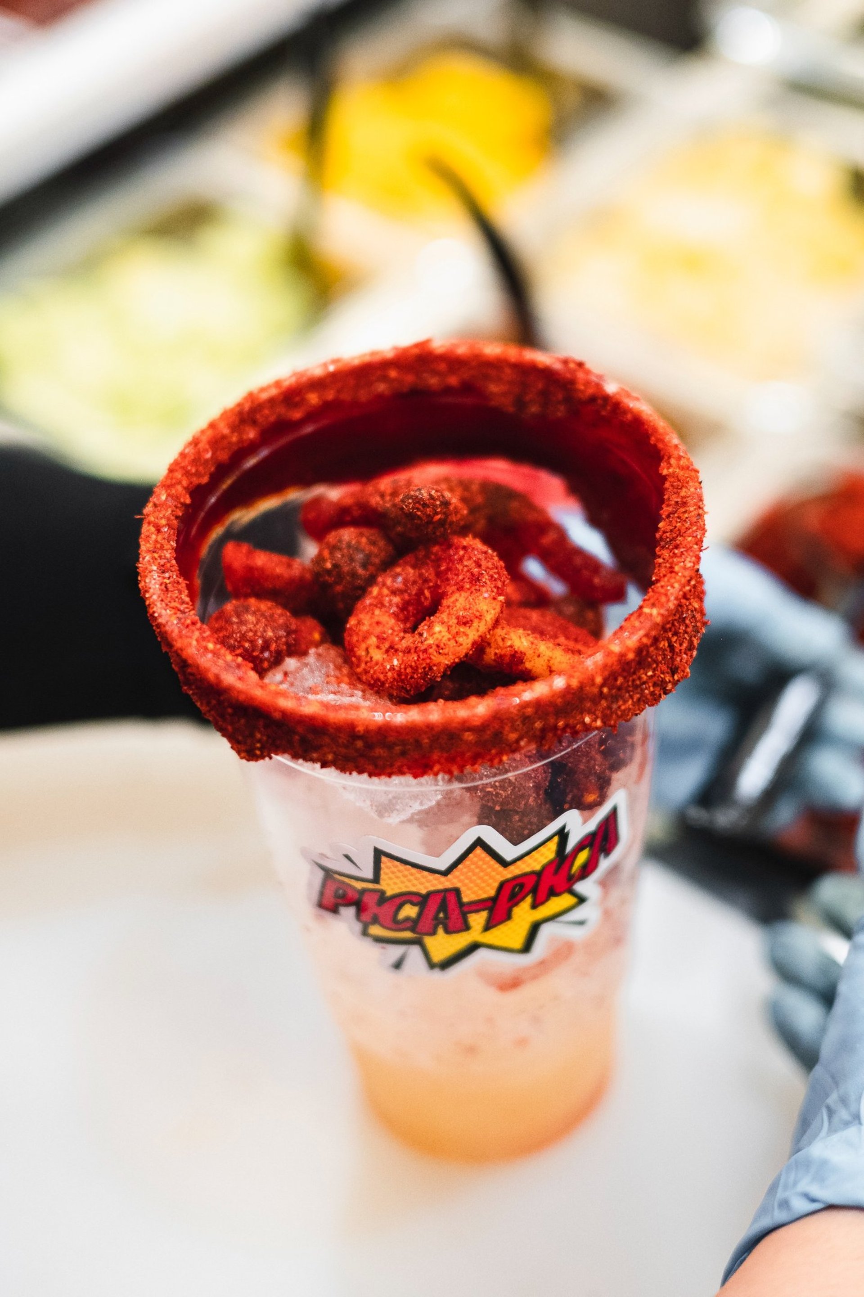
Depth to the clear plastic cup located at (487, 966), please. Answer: 36.4 centimetres.
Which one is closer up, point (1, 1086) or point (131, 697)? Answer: Point (1, 1086).
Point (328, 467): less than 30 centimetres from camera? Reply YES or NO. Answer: NO.
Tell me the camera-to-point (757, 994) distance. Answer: 43.6 centimetres.
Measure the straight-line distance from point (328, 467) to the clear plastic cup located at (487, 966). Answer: 12.0 centimetres.
